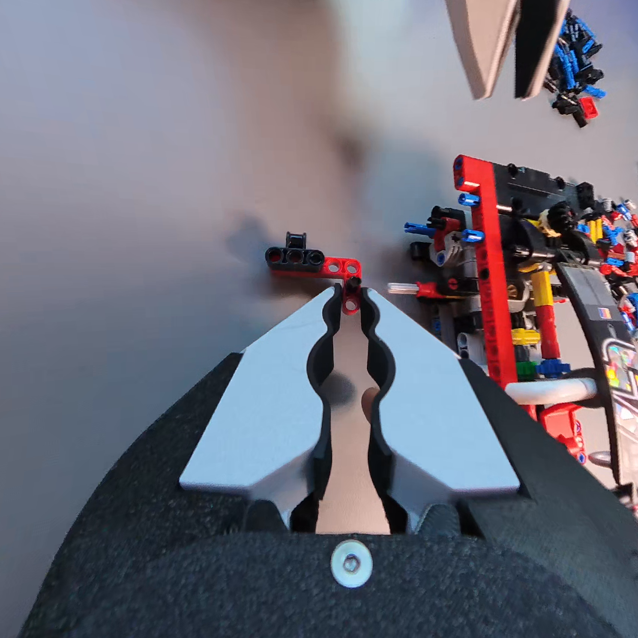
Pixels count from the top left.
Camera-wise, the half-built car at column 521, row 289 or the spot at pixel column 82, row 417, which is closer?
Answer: spot at pixel column 82, row 417
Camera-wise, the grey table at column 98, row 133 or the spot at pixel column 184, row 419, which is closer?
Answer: spot at pixel column 184, row 419
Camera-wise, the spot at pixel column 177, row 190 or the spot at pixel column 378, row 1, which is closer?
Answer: spot at pixel column 177, row 190
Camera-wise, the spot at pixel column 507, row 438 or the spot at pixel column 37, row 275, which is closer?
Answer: spot at pixel column 507, row 438
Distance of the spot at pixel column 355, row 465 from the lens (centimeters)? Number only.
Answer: 15.0
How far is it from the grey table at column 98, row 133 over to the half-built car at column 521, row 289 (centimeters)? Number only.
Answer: 18.3
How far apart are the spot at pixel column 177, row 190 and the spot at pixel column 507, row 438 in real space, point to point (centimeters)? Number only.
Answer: 14.6
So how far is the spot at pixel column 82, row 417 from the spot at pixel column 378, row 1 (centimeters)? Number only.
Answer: 26.0
